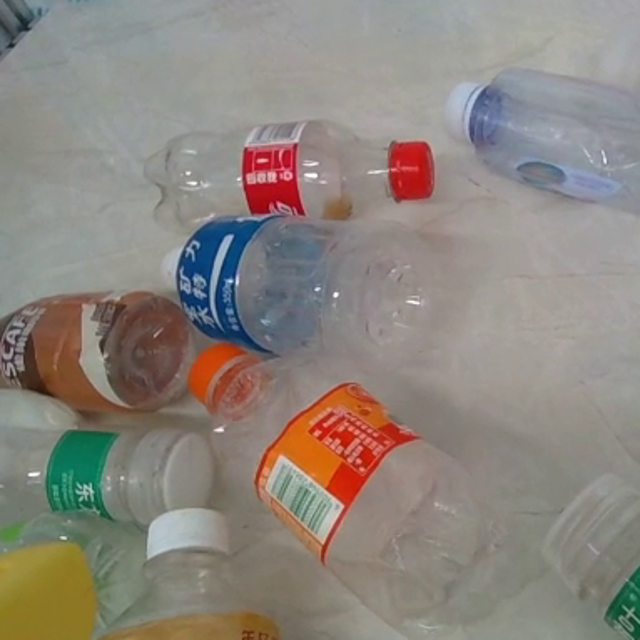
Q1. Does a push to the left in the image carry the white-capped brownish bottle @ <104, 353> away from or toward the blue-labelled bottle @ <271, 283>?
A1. Away from.

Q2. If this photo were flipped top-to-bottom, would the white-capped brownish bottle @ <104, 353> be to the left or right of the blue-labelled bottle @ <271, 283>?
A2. Left.

